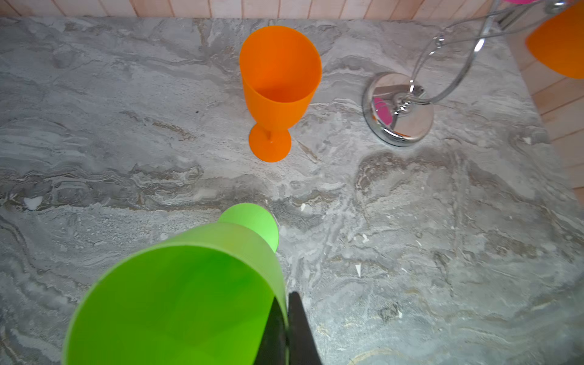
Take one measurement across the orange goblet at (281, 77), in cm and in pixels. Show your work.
Real span ≈ 18.0 cm
Endpoints: (276, 26), (290, 148)
Span in the image = √((290 − 276)² + (148 − 26)²) = 123 px
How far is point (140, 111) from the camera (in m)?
0.337
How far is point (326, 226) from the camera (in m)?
0.344
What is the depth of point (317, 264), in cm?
32.8
